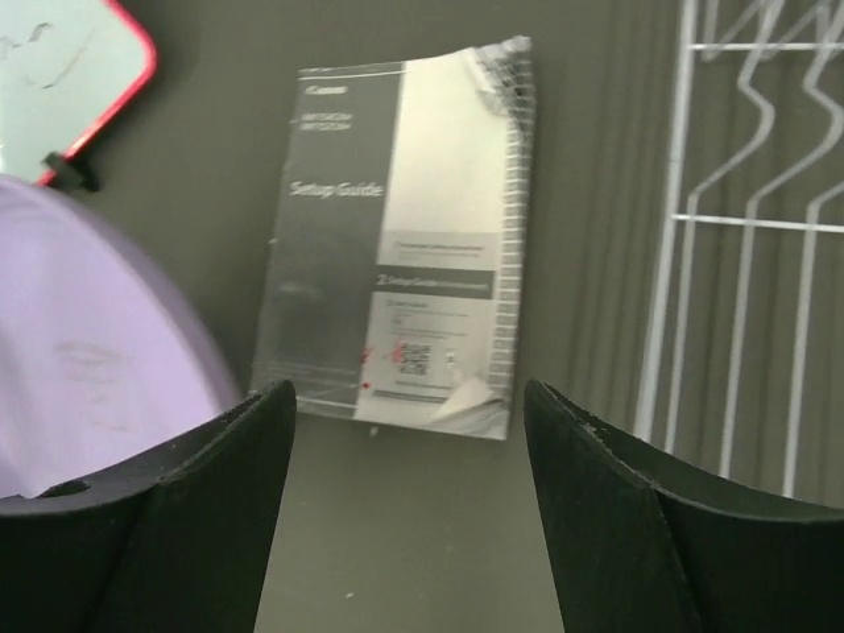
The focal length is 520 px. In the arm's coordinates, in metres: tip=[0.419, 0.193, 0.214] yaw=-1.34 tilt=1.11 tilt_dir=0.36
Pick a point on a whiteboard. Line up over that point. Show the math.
Whiteboard: pixel (77, 58)
Where the gripper would land: (484, 416)
Offset right in the image: about -0.310 m
Offset up in the image: about 0.278 m
Image right, in the arm's axes = (cos(yaw), sin(yaw)) = (cos(-1.34), sin(-1.34)) = (0.229, -0.973)
Image up, in the arm's axes = (-sin(yaw), cos(yaw)) = (0.973, 0.229)
Move = offset right * image right + offset up * image up = -0.310 * (0.229, -0.973) + 0.278 * (0.973, 0.229) = (0.200, 0.365) m
New position = tip + move = (0.419, 0.193) + (0.200, 0.365) = (0.619, 0.558) m
Length of the move = sqrt(0.200^2 + 0.365^2) = 0.416 m
Lined up already (within 0.02 m)? 0.416 >= 0.02, so no
